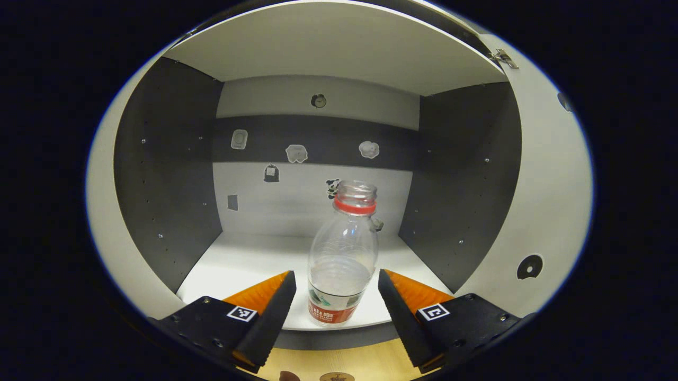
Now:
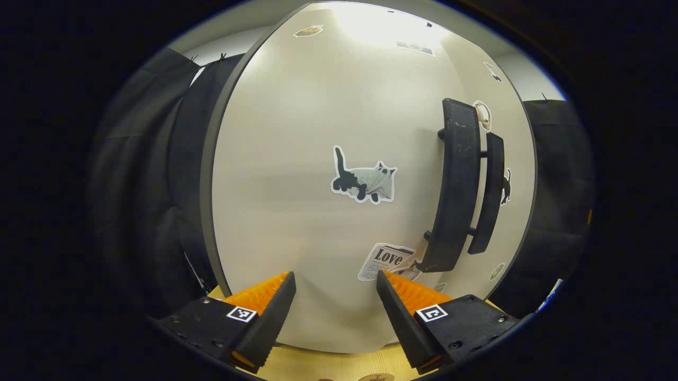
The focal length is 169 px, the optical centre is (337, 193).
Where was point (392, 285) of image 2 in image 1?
on the gripper
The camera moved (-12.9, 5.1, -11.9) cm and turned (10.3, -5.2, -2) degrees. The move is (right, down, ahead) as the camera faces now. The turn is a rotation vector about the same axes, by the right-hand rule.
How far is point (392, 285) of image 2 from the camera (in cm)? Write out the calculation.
Same point in image 1: it moves with the camera, so can't triangulate
Depth ≈ 11.5 cm
